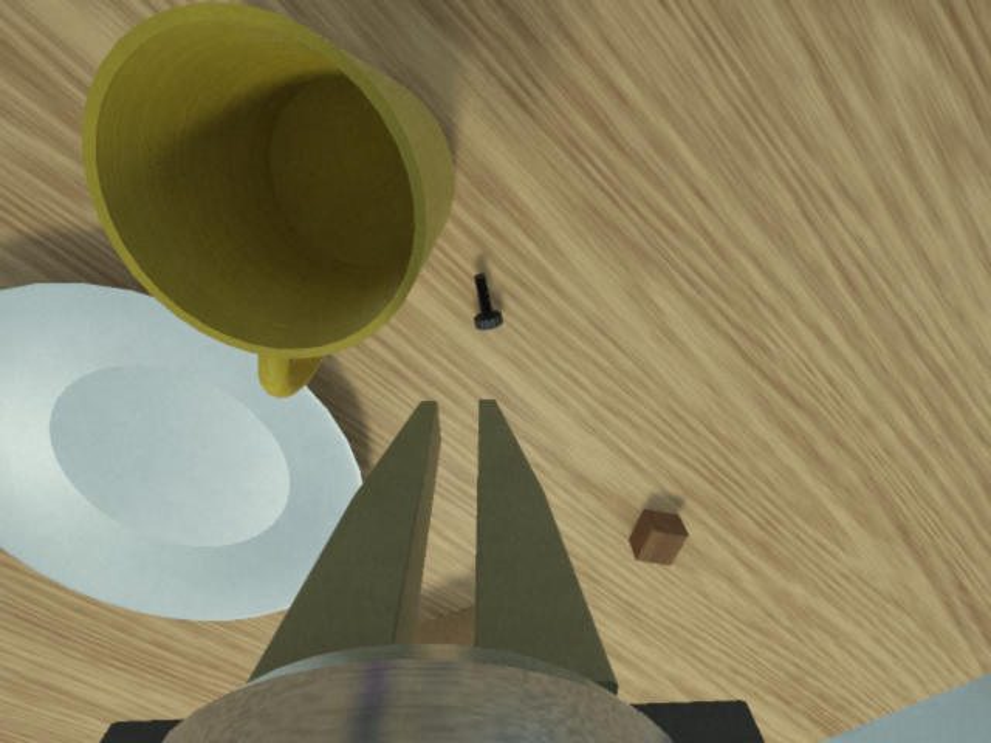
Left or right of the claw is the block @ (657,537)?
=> right
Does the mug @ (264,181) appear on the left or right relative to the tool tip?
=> left
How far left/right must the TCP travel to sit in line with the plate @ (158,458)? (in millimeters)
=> 188 mm left
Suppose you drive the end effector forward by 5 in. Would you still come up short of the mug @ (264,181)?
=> no
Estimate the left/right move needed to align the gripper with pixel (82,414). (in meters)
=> 0.220 m left
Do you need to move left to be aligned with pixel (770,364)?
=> no
